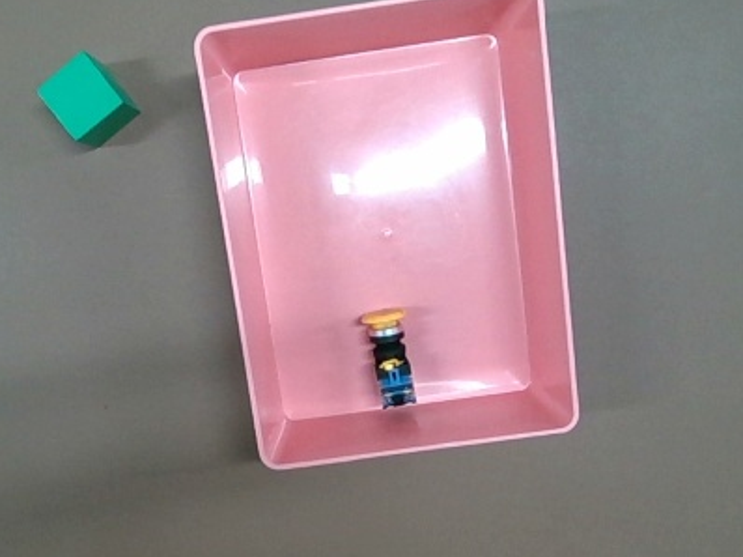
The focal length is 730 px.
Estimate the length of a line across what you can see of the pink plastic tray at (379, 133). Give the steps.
Actual size: about 32.3 cm
Opposite edges: (366, 4), (425, 449)
Size in the image = sqrt((425 - 366)^2 + (449 - 4)^2) = 449 px
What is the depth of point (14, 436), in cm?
64.9
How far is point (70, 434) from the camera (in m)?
0.648
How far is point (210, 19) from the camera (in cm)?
58.2
